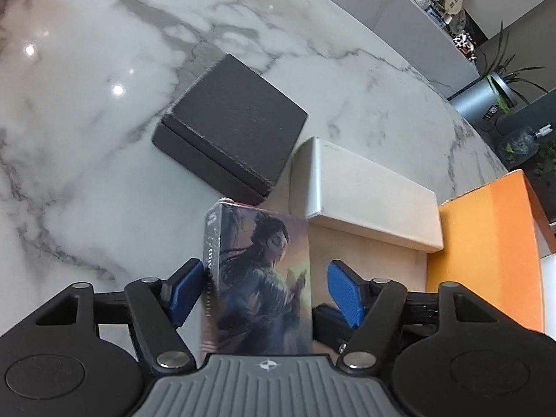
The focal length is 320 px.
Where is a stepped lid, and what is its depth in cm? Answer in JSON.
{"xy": [232, 124], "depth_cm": 17.1}
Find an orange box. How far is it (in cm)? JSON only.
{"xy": [491, 247], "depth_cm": 21.1}
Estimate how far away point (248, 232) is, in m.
0.148
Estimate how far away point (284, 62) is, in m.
0.278
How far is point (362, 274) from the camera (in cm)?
22.6
